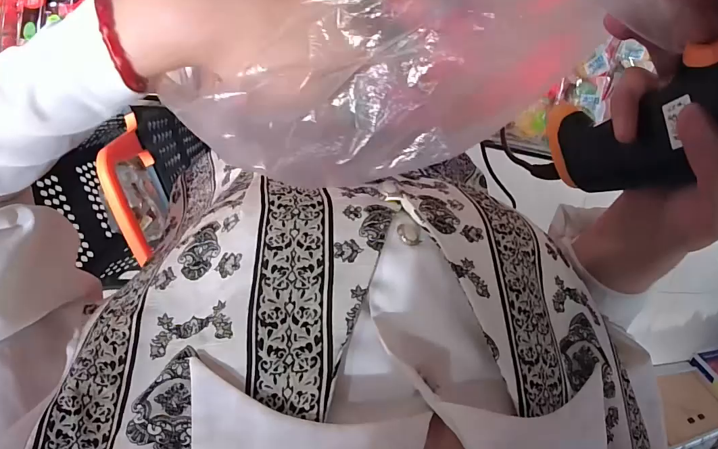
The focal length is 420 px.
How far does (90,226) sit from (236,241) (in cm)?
105.7

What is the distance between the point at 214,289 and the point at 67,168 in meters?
1.081

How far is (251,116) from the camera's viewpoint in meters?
0.176

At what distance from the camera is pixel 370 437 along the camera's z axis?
0.141 m

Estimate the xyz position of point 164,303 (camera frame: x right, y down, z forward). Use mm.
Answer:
(-91, 39, 179)

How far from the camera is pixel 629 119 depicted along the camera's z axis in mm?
142

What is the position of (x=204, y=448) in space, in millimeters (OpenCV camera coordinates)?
(-57, 89, 137)

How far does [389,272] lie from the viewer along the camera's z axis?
0.198m

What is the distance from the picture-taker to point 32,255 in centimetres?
16.4

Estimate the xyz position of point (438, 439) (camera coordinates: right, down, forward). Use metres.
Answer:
(0.036, 0.092, 0.159)

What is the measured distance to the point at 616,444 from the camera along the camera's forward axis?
0.172 meters

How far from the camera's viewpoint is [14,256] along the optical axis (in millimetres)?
152

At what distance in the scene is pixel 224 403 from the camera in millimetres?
148

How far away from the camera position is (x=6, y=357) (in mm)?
132
